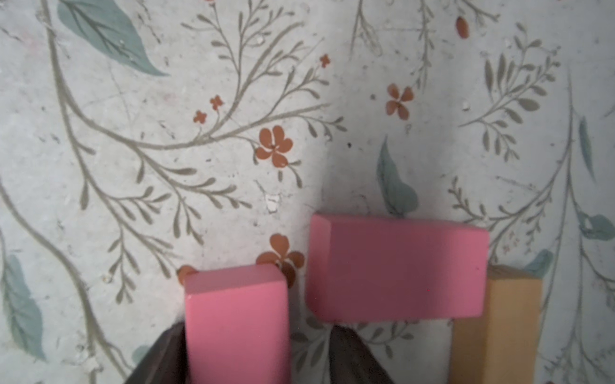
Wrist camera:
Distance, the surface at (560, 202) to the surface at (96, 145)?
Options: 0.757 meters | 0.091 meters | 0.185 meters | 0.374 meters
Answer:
0.185 meters
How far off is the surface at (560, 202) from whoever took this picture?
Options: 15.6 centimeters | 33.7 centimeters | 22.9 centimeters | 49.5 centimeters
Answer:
15.6 centimeters
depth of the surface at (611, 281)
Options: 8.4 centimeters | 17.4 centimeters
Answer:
17.4 centimeters
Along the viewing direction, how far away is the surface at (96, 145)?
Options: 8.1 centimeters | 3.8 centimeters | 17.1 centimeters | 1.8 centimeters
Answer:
8.1 centimeters
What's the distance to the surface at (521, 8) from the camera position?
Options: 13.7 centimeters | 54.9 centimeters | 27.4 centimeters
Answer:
13.7 centimeters
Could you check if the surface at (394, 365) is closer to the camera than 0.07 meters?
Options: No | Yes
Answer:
No
